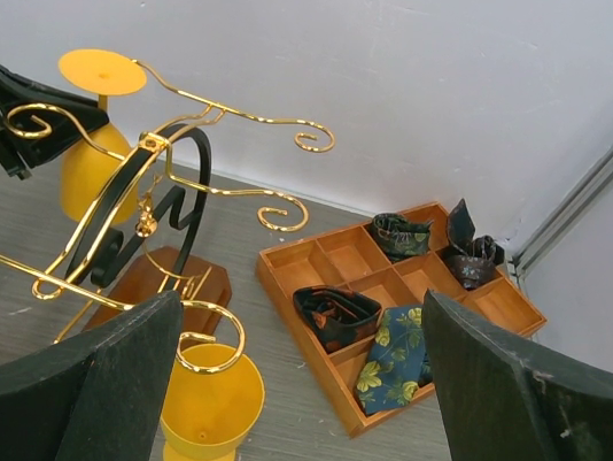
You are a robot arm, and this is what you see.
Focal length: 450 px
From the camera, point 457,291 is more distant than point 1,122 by 293 millimetres.
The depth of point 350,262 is 690 millimetres.
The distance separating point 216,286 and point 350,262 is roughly 211 millimetres.
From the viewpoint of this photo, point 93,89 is 403 millimetres away.
